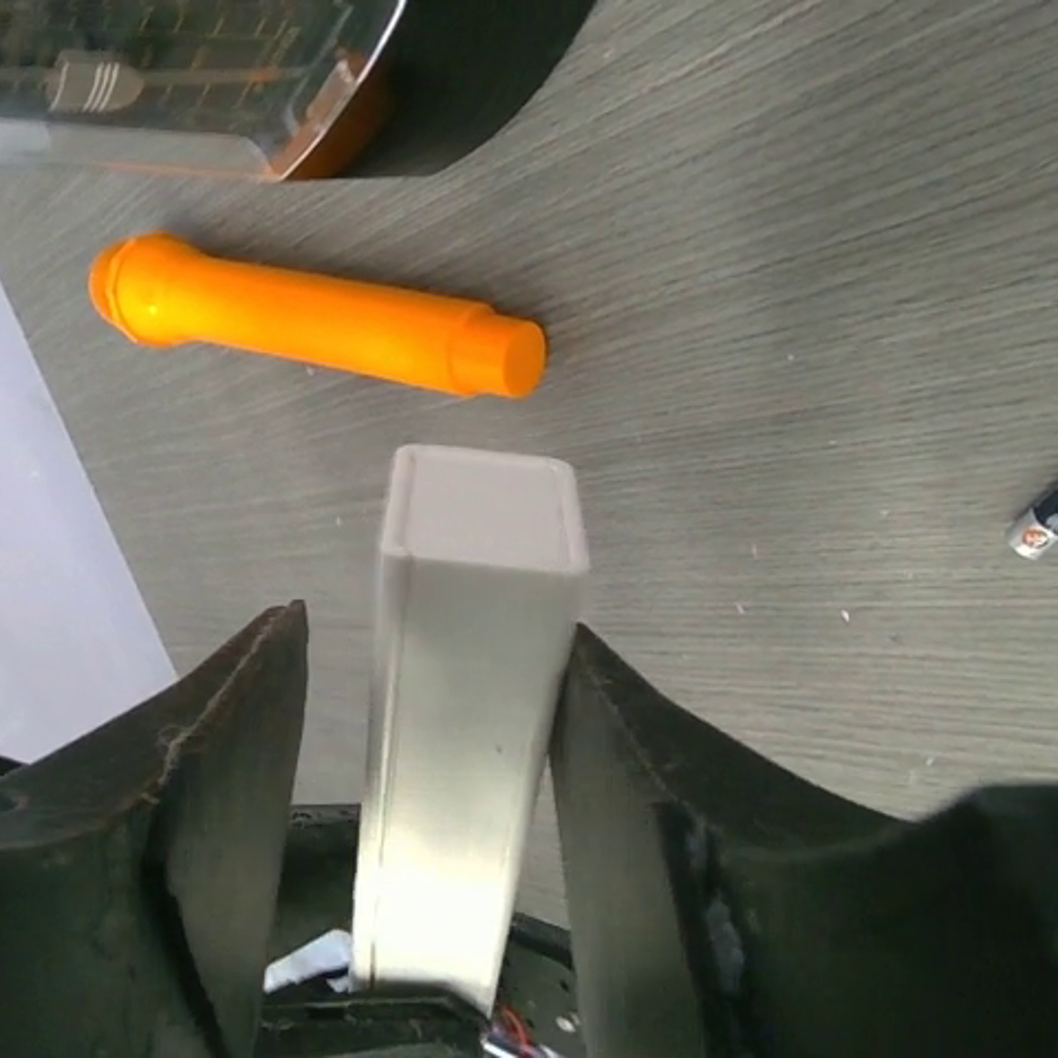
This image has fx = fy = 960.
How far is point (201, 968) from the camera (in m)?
0.092
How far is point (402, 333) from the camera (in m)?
0.321
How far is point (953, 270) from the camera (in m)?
0.221
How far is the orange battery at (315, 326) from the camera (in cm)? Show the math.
True span ≈ 3.4 cm
Opposite edges: (307, 365), (327, 276)
Span in the image = sqrt((327 - 307)^2 + (365 - 276)^2) = 91 px
Depth = focal length * true span / span in the image = 960 * 3.4 / 91 = 35.9 cm
